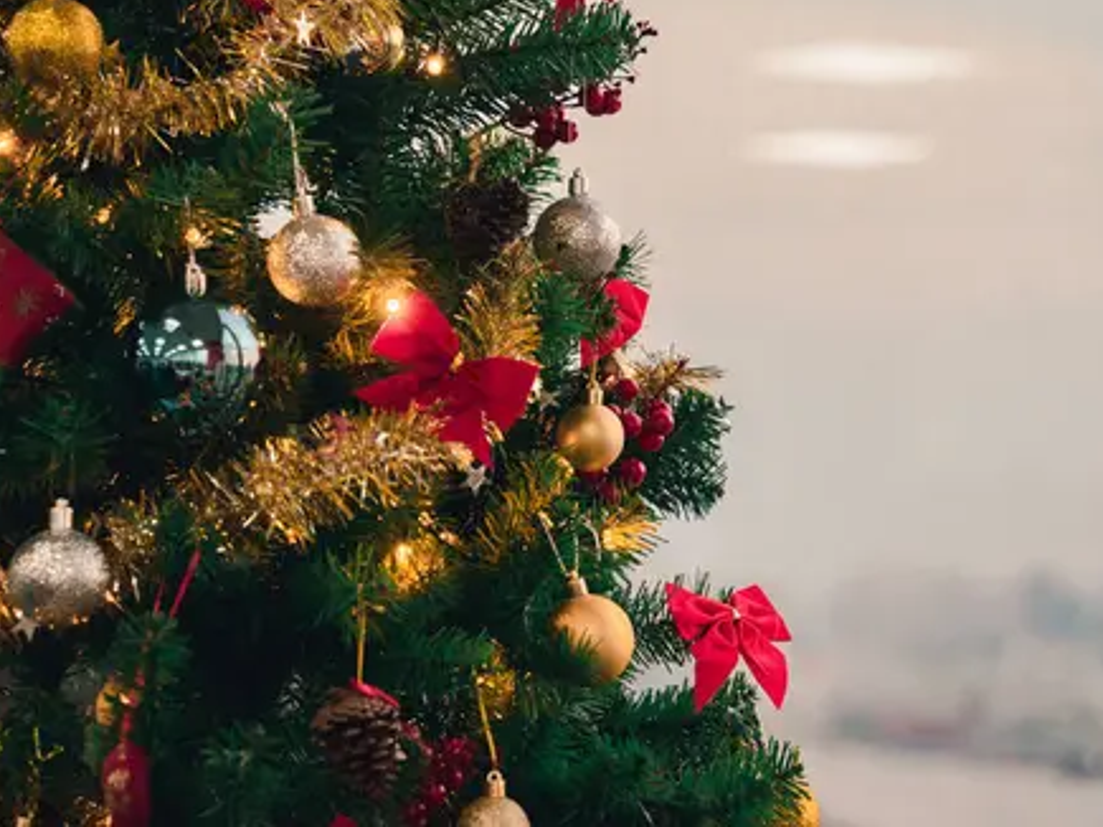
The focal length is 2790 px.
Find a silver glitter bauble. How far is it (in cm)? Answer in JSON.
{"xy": [59, 572], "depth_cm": 167.4}
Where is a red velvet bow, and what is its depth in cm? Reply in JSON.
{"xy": [447, 379], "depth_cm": 178.4}
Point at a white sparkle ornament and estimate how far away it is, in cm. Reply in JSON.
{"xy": [313, 252], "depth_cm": 173.6}
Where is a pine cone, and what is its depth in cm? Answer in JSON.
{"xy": [361, 739], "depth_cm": 167.2}
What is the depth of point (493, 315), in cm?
185.4
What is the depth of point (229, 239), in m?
1.795
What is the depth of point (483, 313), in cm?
185.6
